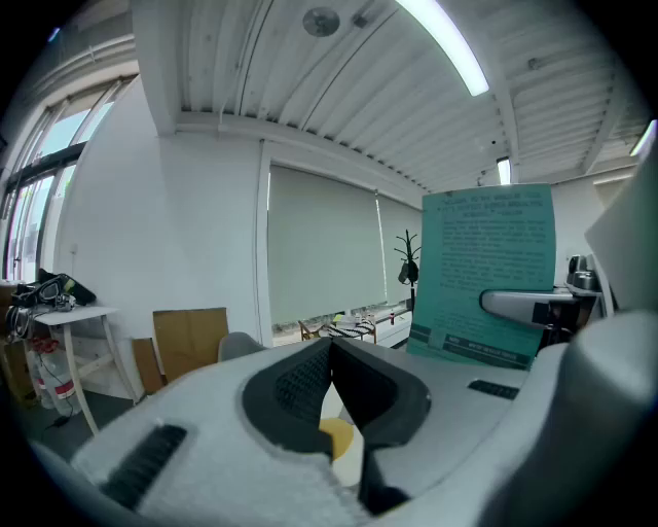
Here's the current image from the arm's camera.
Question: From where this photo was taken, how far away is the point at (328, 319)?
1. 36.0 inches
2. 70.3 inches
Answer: 2

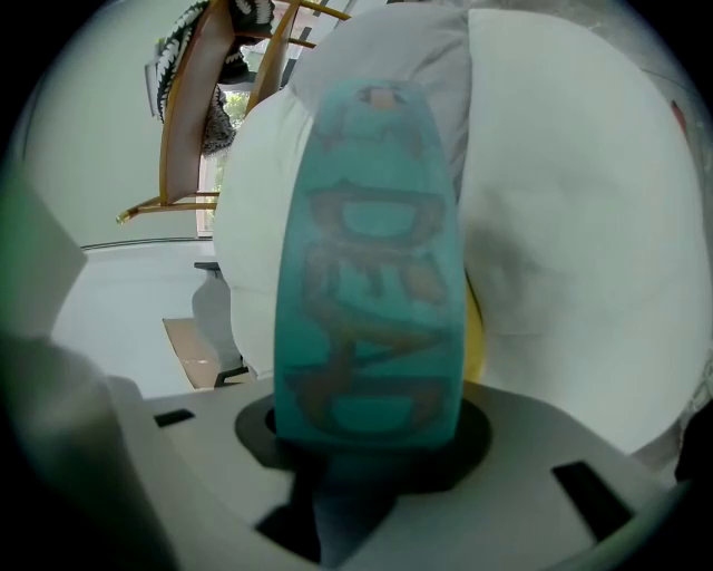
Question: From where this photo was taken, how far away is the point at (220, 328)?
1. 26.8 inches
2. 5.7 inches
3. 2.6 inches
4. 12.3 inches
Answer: 1

